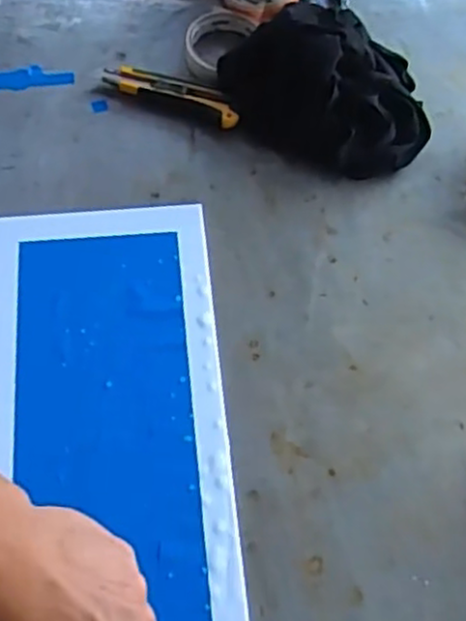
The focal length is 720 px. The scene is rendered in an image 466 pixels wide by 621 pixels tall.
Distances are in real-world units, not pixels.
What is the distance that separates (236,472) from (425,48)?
522 mm

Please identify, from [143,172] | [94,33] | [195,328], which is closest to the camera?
[195,328]

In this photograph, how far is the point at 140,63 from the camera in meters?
0.763

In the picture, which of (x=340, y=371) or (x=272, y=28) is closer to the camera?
(x=340, y=371)

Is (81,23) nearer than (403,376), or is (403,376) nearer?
(403,376)

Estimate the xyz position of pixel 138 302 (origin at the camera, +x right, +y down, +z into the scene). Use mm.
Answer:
(-85, -8, 648)

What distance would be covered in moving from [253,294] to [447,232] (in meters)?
0.207

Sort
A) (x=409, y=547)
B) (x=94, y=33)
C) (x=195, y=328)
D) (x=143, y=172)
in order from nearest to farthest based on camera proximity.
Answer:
(x=409, y=547)
(x=195, y=328)
(x=143, y=172)
(x=94, y=33)

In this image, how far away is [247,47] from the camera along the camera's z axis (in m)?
0.726

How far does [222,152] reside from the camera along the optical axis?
2.401 feet

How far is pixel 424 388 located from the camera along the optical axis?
0.633m

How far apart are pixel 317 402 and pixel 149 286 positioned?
7.15 inches

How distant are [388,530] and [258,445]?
122 millimetres

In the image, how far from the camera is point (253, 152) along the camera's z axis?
0.729m

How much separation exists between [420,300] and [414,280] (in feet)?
0.070

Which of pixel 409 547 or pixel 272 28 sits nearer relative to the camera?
pixel 409 547

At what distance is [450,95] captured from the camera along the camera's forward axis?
766 millimetres

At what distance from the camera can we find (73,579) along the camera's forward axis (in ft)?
1.288

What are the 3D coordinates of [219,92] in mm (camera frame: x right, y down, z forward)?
(-14, -225, 727)

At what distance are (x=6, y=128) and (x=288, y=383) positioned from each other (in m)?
0.382

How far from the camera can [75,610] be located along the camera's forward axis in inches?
15.32

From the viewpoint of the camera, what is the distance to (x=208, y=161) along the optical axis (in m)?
0.721

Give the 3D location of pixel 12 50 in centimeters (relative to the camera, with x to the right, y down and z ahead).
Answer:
(-24.0, -28.2, 76.4)
